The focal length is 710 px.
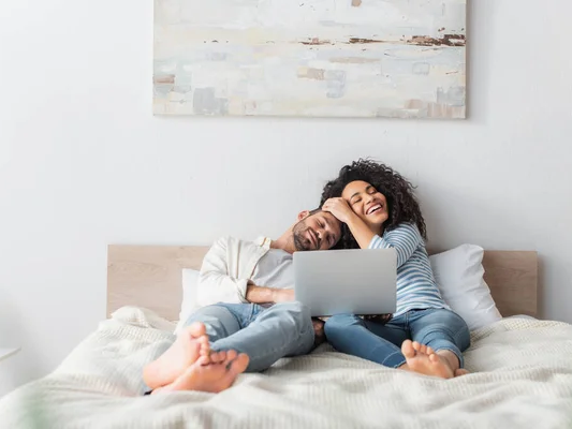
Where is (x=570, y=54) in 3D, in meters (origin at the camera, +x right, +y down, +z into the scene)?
(1.00, -0.56, 2.50)

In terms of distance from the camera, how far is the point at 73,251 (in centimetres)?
247

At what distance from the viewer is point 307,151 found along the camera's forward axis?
2479mm

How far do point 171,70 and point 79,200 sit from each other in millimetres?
551

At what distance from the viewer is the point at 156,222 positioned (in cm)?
247

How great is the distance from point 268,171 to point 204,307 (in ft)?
2.37

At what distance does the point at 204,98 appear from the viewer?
245cm

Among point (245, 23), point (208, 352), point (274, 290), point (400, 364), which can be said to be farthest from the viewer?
point (245, 23)

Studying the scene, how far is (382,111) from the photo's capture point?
2.47 metres

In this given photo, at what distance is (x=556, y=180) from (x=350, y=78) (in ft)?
2.66

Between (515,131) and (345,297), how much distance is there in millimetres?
1090

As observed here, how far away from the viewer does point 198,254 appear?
2432 mm

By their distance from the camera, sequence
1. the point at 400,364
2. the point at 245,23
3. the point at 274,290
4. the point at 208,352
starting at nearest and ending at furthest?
1. the point at 208,352
2. the point at 400,364
3. the point at 274,290
4. the point at 245,23

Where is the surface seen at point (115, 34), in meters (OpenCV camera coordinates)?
(-0.59, -0.63, 2.47)

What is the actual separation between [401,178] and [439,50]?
475 mm

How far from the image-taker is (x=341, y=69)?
2.45m

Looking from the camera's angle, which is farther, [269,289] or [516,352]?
[269,289]

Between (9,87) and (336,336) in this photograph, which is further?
(9,87)

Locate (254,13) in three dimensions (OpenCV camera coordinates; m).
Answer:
(-0.11, -0.69, 2.44)

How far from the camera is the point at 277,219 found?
2480 millimetres

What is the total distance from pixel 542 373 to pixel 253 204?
1.29 m

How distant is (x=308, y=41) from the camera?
245 cm

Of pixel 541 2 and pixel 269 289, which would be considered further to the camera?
pixel 541 2
